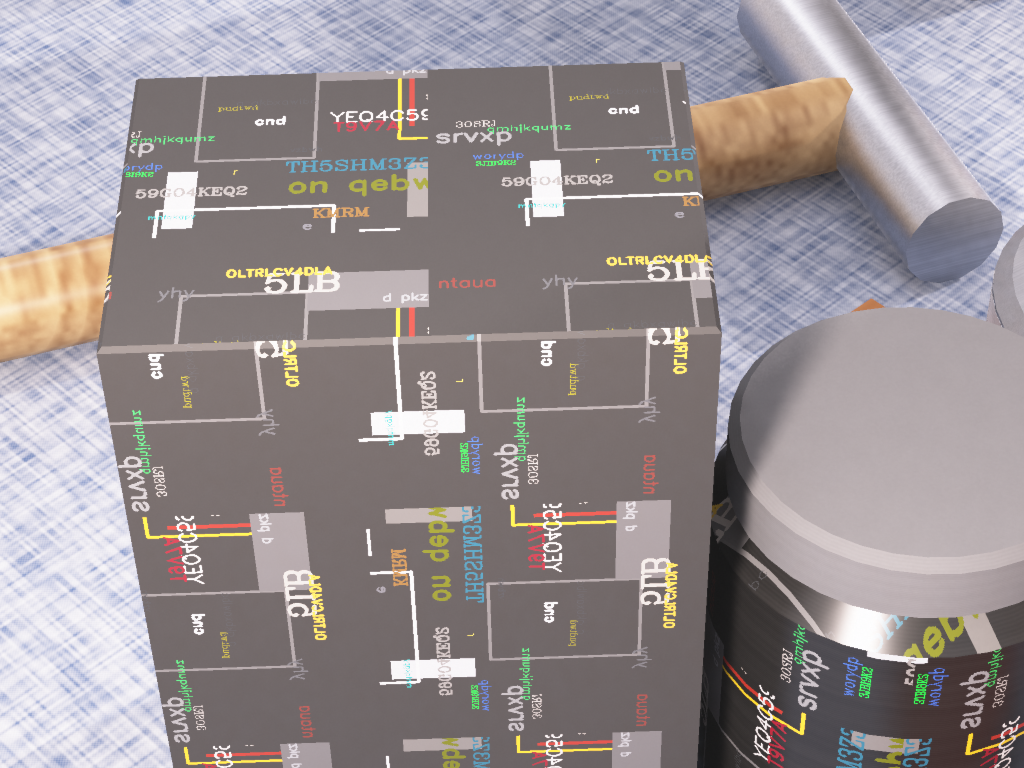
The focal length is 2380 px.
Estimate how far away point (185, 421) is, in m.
0.370
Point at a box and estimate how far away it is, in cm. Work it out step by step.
Position in the image: (418, 414)
Edge pixels: (108, 415), (716, 415)
Size in the image = 716 - 108 = 608 px
Real size ≈ 9.4 cm
Distance from the camera = focal length × real size / size in the image = 2380 × 9.4 / 608 = 36.8 cm
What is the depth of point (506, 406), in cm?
36.9
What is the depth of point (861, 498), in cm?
40.7
